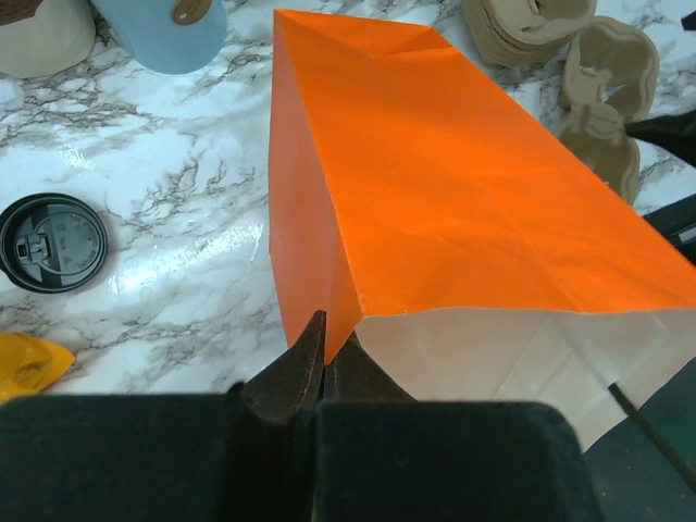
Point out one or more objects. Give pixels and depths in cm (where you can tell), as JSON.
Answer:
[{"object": "black round lid", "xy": [53, 241], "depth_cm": 39.3}, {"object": "orange paper bag", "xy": [435, 185]}]

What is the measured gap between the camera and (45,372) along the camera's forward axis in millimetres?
363

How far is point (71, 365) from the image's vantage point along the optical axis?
399 millimetres

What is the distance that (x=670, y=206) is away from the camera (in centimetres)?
49.0

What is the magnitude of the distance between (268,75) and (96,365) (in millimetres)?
331

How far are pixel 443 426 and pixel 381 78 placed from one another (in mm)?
230

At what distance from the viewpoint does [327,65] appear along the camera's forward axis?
0.23 m

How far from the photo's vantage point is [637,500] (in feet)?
1.51

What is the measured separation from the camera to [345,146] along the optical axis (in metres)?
0.17

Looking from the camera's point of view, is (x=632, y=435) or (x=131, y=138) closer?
(x=131, y=138)

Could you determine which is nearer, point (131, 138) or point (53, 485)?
point (53, 485)

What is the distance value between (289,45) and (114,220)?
0.886 feet

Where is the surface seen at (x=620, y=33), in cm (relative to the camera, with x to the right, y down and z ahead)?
(28.0, -24.2, 43.8)

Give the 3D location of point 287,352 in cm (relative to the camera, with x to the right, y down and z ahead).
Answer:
(-1.5, 2.1, 10.2)

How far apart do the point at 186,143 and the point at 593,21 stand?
1.417 ft

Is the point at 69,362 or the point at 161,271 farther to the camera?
the point at 161,271

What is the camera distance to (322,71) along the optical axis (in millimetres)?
221

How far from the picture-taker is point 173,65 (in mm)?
405
